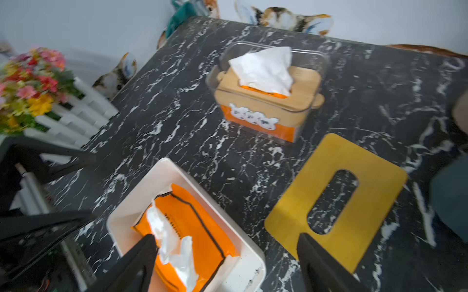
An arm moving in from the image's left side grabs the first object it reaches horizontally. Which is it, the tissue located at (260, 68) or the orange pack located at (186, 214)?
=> the orange pack
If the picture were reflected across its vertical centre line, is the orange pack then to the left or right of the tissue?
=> right
